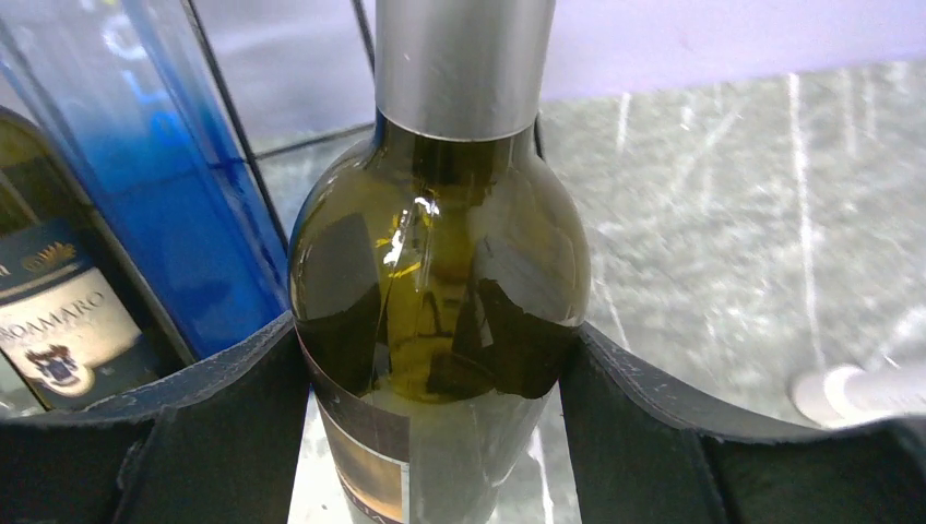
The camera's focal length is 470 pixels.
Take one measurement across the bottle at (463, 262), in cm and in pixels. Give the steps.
Physical size: about 6.5 cm
Edges: (291, 262), (589, 262)
Apparent size = 589 - 291 = 298 px
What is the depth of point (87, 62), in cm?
21.6
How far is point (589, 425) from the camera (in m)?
0.11
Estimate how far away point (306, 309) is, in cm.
9.8
